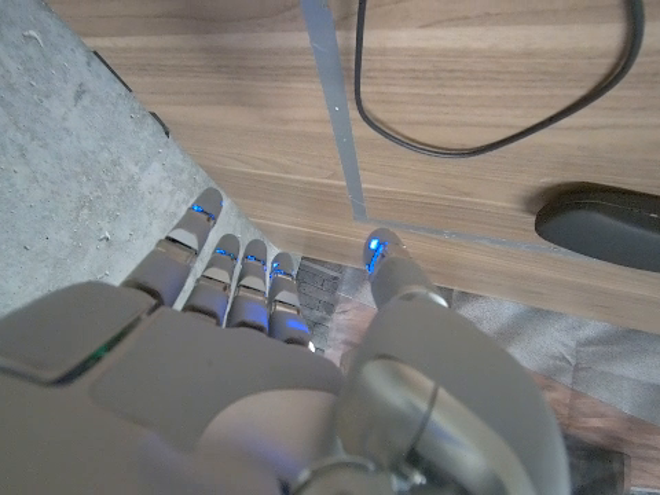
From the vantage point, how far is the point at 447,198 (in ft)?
1.09

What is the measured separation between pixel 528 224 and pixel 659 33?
0.20 metres

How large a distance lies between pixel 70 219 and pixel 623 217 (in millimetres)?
468

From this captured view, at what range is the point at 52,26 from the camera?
23.1 cm

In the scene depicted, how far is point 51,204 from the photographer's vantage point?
0.25m

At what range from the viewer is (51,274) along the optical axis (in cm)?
26.1

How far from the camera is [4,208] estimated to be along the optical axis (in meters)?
0.22

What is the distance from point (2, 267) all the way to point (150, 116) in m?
0.19

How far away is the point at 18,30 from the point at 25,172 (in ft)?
0.31

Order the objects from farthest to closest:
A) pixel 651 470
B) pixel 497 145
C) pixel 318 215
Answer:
pixel 651 470
pixel 318 215
pixel 497 145

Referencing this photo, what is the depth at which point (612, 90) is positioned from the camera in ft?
0.62

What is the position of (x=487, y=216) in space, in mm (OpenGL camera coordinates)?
(168, 31, -344)

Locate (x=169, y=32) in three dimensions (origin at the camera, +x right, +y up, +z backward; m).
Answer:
(-0.119, 0.147, -0.221)

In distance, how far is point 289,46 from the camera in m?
0.21

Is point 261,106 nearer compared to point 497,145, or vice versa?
point 497,145

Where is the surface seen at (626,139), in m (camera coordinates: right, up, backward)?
(0.193, 0.065, -0.216)

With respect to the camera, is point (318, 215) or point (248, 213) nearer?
point (318, 215)

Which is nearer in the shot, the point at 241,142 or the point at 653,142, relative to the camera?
the point at 653,142

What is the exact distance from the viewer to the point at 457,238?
413mm

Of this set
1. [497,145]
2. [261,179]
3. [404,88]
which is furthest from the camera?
[261,179]

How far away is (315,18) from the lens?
0.615 feet

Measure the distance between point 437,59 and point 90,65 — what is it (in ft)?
0.96

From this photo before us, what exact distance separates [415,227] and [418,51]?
245mm
